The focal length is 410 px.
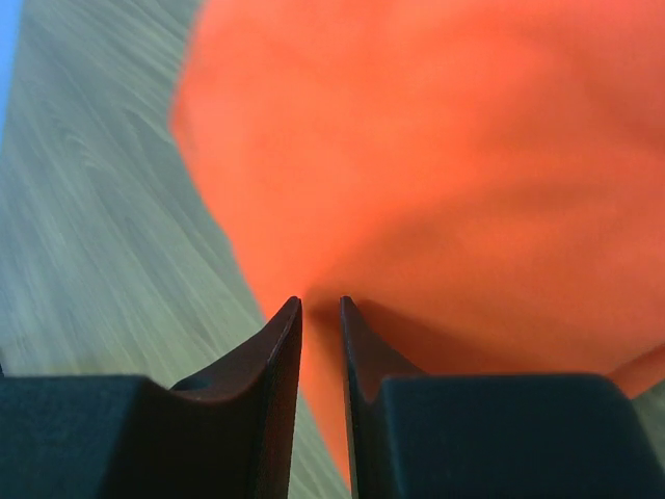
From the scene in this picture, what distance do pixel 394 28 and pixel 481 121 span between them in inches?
2.18

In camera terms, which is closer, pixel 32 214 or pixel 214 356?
pixel 214 356

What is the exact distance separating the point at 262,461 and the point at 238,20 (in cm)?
22.4

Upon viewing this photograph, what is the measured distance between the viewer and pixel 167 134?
28.9cm

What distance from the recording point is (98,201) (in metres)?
0.37

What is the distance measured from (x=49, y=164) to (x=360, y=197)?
17.21 inches

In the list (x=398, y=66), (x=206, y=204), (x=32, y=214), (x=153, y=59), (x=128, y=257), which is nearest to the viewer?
(x=398, y=66)

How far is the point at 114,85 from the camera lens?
34.5 cm

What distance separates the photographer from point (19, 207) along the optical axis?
0.52 metres

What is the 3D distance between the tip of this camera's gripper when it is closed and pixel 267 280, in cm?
6.3

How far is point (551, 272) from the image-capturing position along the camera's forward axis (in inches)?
5.00

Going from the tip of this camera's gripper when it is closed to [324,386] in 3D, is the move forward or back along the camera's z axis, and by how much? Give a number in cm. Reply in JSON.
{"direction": "forward", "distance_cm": 3.7}

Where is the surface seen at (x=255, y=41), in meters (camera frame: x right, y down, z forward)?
(-0.041, -0.109, 0.211)

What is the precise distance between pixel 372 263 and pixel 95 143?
0.33 meters

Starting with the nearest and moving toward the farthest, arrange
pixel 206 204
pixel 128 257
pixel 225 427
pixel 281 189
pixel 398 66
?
pixel 225 427, pixel 398 66, pixel 281 189, pixel 206 204, pixel 128 257

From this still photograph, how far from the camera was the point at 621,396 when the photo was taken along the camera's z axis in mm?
33

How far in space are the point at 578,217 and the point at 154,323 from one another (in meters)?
0.28

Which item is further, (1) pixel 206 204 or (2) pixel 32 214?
(2) pixel 32 214

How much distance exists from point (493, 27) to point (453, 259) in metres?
0.08

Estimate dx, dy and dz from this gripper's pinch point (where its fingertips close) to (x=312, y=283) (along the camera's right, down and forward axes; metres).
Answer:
(-0.005, -0.005, 0.036)

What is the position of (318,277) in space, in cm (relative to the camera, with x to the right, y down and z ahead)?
(-0.7, 1.1, 18.3)

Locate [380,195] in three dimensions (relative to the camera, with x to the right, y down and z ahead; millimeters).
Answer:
(18, -22, 162)

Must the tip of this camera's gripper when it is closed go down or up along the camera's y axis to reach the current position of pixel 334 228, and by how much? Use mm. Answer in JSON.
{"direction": "up", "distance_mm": 30}

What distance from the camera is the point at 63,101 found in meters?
0.42

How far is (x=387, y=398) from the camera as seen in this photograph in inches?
1.37

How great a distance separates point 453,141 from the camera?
14.5 cm

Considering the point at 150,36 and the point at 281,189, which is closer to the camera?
the point at 281,189
